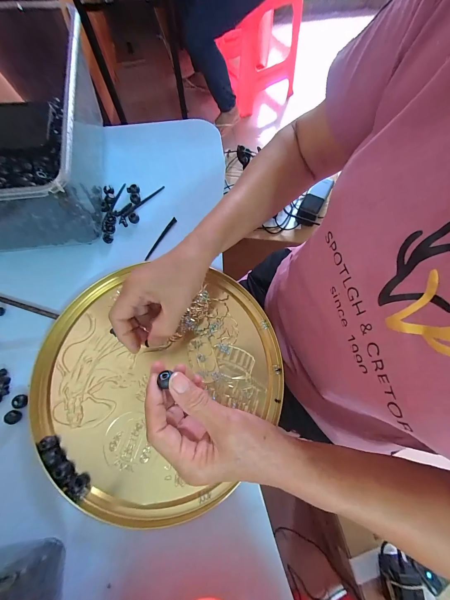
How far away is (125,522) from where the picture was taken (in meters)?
0.25

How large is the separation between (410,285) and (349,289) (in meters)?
0.05

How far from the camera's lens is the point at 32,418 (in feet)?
0.94

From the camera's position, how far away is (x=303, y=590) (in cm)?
72.3

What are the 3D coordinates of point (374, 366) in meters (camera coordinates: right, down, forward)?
(0.120, 0.054, 0.200)

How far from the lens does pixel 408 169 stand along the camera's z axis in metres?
0.16

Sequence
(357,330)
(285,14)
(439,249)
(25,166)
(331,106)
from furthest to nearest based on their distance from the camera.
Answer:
(285,14) → (25,166) → (331,106) → (357,330) → (439,249)

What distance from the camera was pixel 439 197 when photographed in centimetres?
14.8

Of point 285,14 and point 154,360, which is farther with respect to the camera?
point 285,14

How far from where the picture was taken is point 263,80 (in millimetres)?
1322

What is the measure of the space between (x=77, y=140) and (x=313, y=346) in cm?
45.3

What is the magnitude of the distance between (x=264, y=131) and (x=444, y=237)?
174.0 cm

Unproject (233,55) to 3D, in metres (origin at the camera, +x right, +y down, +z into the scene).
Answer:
(0.051, -1.392, 1.416)

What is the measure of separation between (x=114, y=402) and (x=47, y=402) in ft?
0.26

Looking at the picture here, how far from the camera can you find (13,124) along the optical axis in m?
0.37

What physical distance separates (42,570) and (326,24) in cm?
219.8

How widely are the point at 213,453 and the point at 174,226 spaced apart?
12.46 inches

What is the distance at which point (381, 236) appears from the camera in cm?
18.2

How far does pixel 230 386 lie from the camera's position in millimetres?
304

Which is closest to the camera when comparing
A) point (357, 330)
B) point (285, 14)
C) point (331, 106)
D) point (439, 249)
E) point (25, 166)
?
point (439, 249)

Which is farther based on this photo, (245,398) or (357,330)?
(245,398)

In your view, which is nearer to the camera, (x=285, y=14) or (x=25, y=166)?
(x=25, y=166)

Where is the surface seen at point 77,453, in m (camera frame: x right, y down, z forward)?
(-0.169, 0.175, 0.283)
